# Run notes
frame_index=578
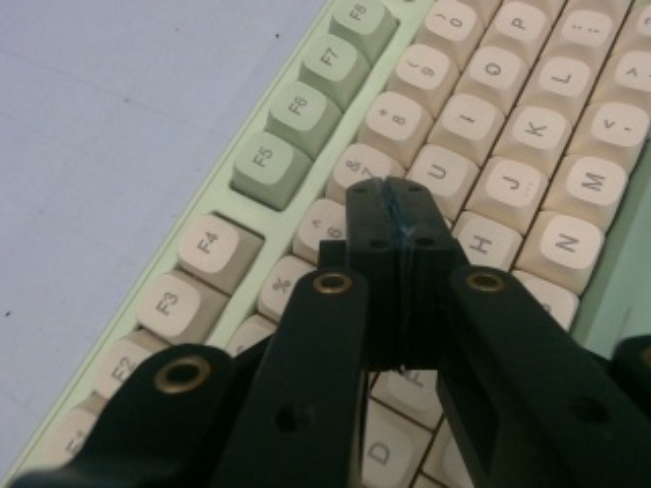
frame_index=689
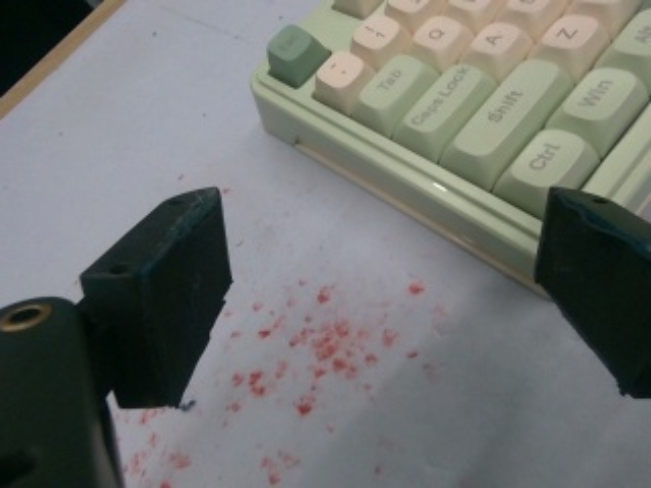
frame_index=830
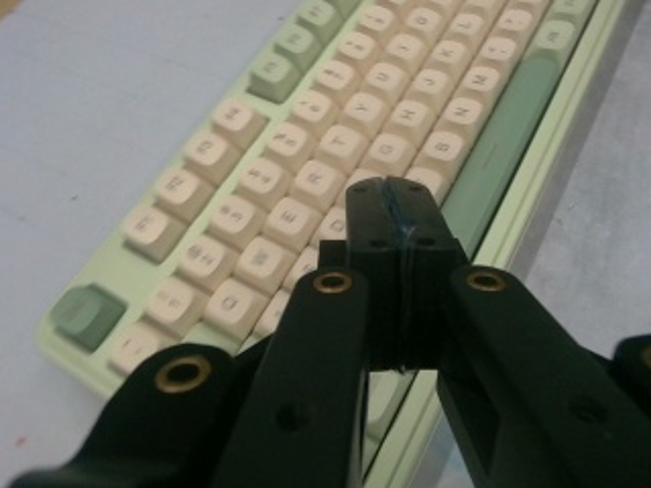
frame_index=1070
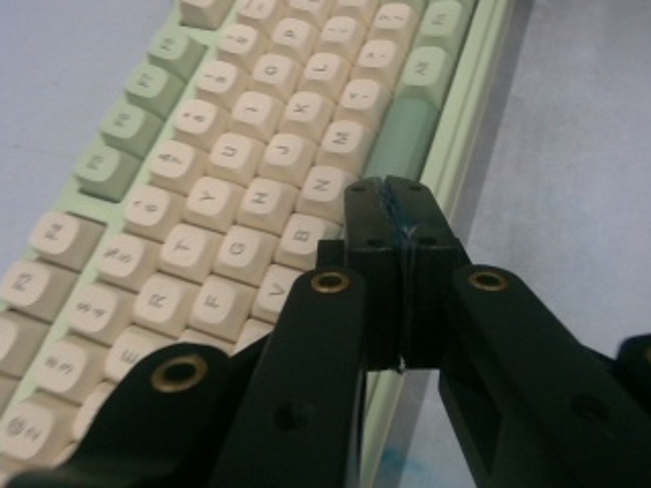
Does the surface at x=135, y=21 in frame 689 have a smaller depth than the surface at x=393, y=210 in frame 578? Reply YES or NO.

NO

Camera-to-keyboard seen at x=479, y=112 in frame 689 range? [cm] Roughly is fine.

approximately 12 cm

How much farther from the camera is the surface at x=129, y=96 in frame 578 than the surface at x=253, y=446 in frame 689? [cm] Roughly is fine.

7 cm

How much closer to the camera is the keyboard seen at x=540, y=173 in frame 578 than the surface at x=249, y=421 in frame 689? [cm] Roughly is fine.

3 cm

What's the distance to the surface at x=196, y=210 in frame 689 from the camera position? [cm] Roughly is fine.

approximately 9 cm

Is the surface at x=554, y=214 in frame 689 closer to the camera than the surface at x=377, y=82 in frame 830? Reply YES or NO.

YES

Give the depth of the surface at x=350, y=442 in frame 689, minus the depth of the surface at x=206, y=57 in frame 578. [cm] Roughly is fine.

-8 cm

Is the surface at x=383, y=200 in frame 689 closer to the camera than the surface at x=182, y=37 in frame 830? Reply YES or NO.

YES

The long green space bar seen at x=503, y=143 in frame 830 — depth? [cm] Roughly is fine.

approximately 16 cm

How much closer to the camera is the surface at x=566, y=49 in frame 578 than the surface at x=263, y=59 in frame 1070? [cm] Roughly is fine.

5 cm

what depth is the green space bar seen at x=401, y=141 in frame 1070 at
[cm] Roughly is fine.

approximately 15 cm

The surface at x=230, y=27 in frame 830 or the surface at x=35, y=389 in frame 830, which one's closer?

the surface at x=35, y=389 in frame 830

